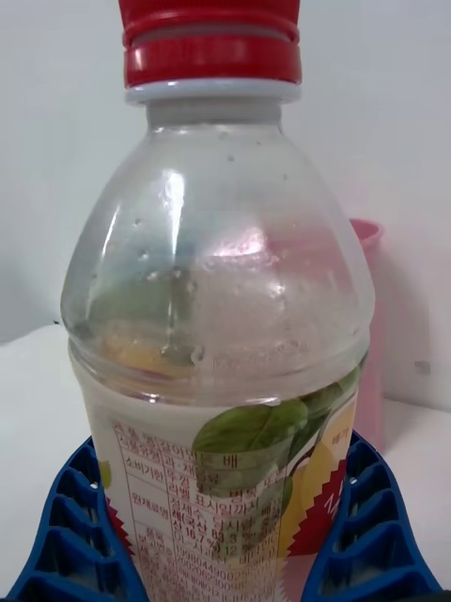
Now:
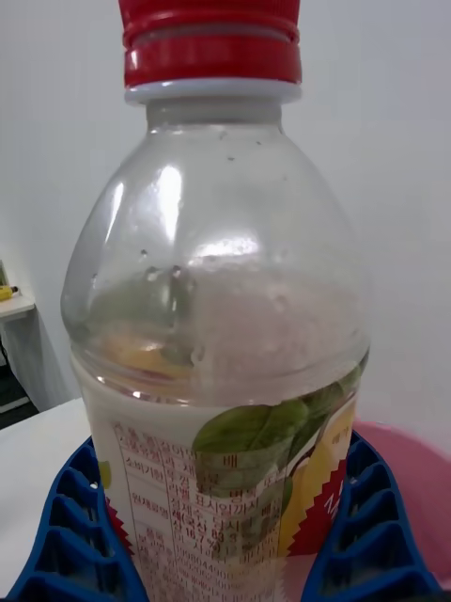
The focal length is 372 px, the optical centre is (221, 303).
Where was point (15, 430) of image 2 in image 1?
out of view
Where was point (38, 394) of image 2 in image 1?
out of view
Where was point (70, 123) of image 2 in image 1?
out of view
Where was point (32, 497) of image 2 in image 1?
out of view
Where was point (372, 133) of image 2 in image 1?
out of view
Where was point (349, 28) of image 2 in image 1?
out of view
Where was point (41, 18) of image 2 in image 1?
out of view
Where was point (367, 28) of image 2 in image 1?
out of view
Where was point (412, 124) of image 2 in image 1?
out of view
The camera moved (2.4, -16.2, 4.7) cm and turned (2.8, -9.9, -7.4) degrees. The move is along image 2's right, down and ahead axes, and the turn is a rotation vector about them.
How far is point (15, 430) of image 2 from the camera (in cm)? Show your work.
Match in image 1: out of view, so can't triangulate
Depth ≈ 83.7 cm
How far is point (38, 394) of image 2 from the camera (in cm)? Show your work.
Match in image 1: out of view, so can't triangulate
Depth ≈ 186.6 cm
